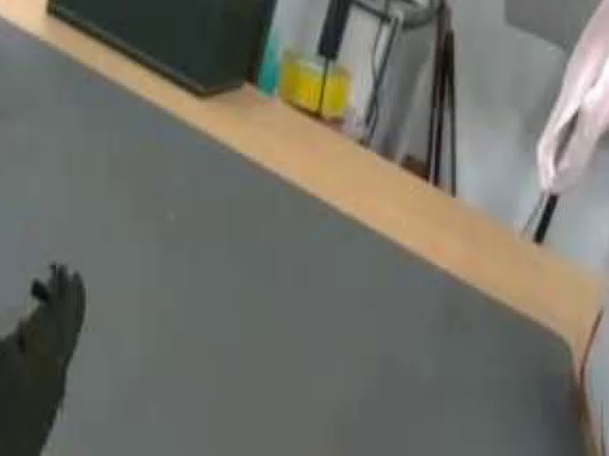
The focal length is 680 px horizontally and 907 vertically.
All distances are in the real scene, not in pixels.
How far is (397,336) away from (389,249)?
0.422 ft

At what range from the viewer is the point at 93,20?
81.4cm

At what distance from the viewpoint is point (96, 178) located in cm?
50.6

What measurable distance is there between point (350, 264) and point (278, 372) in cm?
16.4

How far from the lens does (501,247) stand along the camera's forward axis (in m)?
0.72

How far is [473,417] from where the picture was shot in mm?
436

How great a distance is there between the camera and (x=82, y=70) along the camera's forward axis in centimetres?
68.4

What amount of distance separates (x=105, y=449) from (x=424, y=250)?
392 mm

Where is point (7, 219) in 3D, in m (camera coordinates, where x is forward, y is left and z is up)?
(0.418, 0.183, 0.003)

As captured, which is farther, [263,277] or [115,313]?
[263,277]

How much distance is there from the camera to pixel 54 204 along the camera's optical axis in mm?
453

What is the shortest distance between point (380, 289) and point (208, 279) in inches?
5.87

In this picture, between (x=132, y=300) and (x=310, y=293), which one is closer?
(x=132, y=300)

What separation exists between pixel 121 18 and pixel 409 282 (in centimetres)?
43.5

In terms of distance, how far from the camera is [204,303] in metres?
0.43

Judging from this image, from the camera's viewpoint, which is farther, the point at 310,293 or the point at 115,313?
the point at 310,293

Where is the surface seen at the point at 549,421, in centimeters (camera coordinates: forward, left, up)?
(46.2, -16.9, -10.1)

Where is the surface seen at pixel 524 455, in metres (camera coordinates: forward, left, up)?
(0.420, -0.139, -0.108)

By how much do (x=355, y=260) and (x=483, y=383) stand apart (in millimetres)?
135

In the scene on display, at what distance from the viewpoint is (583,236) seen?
2814 mm

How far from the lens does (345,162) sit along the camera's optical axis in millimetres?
751
